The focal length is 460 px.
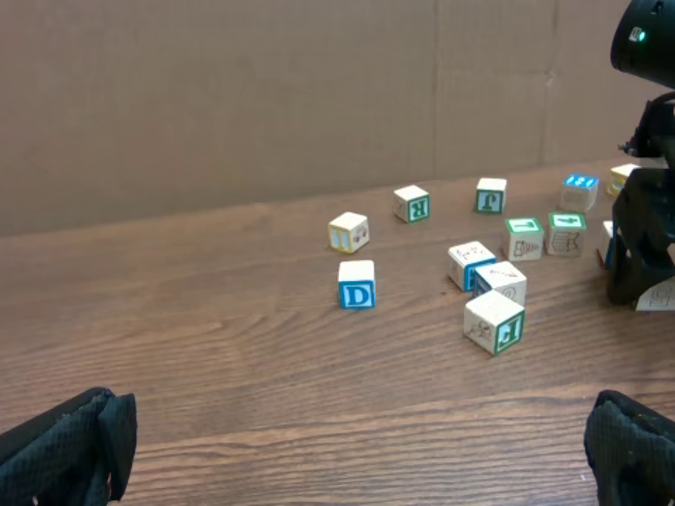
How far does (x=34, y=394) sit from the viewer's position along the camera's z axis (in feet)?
1.150

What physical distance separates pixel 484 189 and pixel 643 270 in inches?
8.77

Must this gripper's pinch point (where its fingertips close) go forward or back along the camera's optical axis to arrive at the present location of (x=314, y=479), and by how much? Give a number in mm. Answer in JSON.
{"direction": "forward", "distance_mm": 165}

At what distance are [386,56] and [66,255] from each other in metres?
0.455

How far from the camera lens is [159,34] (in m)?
0.536

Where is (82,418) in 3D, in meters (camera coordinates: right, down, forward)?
(-0.046, 0.030, 0.082)

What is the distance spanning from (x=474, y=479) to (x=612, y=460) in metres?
0.186

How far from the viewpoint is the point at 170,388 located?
0.338 m

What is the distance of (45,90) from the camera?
0.567 m

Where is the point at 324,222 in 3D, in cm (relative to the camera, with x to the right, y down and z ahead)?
(-1.6, -3.6, 54.4)

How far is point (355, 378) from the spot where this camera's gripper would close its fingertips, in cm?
23.5

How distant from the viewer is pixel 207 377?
1.126 ft

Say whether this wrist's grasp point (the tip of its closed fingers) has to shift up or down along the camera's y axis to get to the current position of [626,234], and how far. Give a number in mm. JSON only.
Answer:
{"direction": "up", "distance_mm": 48}

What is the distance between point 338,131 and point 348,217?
171mm

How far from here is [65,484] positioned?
8.2cm

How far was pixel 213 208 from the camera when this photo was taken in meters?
0.622

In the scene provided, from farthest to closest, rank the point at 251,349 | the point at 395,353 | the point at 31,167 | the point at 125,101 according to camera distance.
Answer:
the point at 31,167, the point at 125,101, the point at 251,349, the point at 395,353

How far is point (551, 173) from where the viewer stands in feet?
1.925

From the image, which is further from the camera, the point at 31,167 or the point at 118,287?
the point at 31,167

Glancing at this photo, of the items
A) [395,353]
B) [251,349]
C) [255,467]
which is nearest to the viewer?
[255,467]

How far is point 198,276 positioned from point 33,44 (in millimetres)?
353

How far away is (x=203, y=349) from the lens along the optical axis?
371mm

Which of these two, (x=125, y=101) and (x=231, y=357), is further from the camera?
(x=125, y=101)

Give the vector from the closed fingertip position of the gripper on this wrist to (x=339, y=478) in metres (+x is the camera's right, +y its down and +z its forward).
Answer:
(0.001, 0.095, 0.164)

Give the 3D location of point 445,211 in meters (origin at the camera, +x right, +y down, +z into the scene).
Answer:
(0.126, -0.048, 0.532)

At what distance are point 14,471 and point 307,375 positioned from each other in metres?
0.273

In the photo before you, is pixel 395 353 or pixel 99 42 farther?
pixel 99 42
